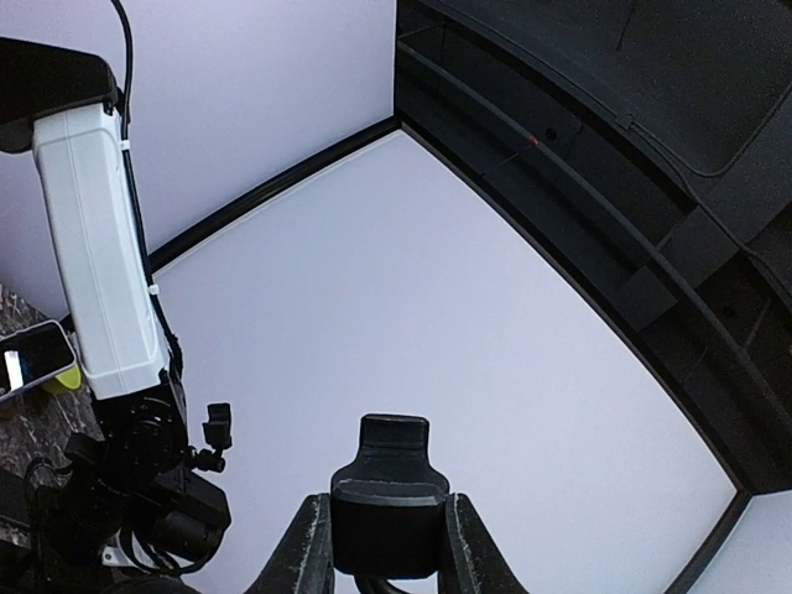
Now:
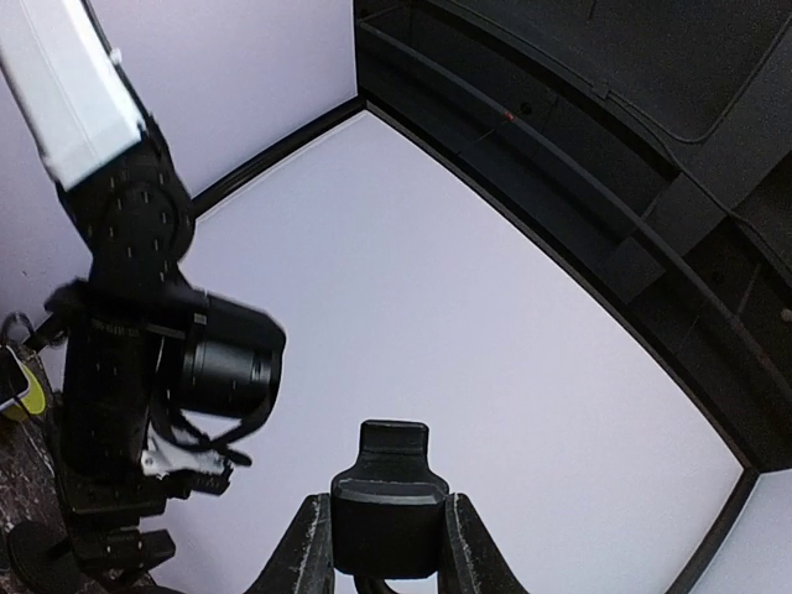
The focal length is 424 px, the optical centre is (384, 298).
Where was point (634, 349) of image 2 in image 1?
[638, 371]
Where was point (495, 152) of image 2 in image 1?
[518, 176]
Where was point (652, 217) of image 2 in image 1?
[667, 247]
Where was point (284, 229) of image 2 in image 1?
[317, 237]
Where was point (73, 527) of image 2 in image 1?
moved
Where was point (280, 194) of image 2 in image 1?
[315, 204]
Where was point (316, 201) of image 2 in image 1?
[348, 213]
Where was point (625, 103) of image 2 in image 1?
[647, 134]
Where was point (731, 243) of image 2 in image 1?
[744, 277]
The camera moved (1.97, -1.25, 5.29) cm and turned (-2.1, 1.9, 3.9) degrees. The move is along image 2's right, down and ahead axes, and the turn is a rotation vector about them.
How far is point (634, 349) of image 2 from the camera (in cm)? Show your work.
Same point in image 1: (638, 371)
Lens distortion: too large to triangulate
Estimated depth: about 71.1 cm
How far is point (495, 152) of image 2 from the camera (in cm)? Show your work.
Same point in image 1: (518, 176)
Lens distortion: too large to triangulate
Estimated depth: about 321.9 cm
